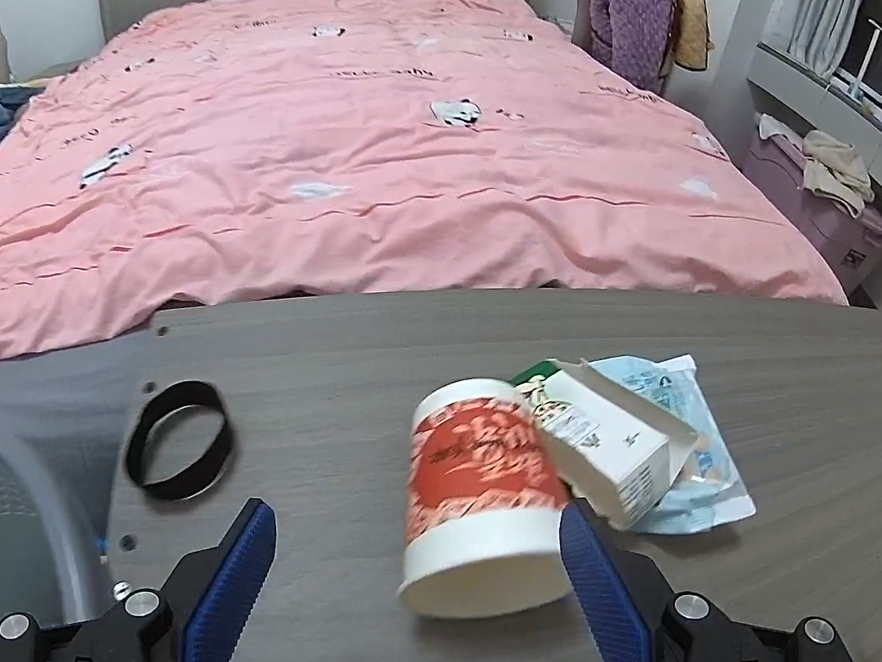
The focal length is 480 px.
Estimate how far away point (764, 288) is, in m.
0.507
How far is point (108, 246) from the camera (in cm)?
45.6
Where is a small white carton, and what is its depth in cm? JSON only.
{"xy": [619, 446], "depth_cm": 18.9}
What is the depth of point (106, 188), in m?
0.531
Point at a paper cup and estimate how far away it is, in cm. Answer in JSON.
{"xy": [485, 495], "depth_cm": 15.3}
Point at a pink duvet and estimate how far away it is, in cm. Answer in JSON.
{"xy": [291, 155], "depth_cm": 57.0}
